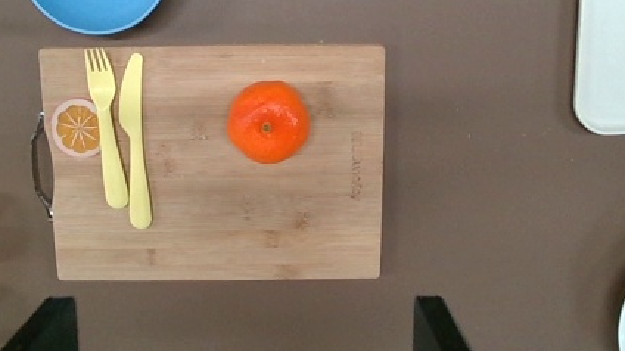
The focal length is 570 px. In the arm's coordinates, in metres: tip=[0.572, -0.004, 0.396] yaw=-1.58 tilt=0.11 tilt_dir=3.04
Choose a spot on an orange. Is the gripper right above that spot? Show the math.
Orange: at (270, 123)
Where the gripper would land: (275, 85)
Error right in the picture: about -0.005 m
Error up in the picture: about -0.028 m
Picture right, in the arm's axes = (cos(yaw), sin(yaw)) = (cos(-1.58), sin(-1.58)) = (-0.009, -1.000)
Picture up, in the arm's axes = (-sin(yaw), cos(yaw)) = (1.000, -0.009)
Move = error right * picture right + error up * picture up = -0.005 * (-0.009, -1.000) + (-0.028) * (1.000, -0.009) = (-0.028, 0.005) m
New position = tip + move = (0.572, -0.004) + (-0.028, 0.005) = (0.544, 0.001) m
Distance to move = sqrt((-0.028)^2 + 0.005^2) = 0.028 m
Lined up (within 0.02 m)? 0.028 >= 0.02, so no
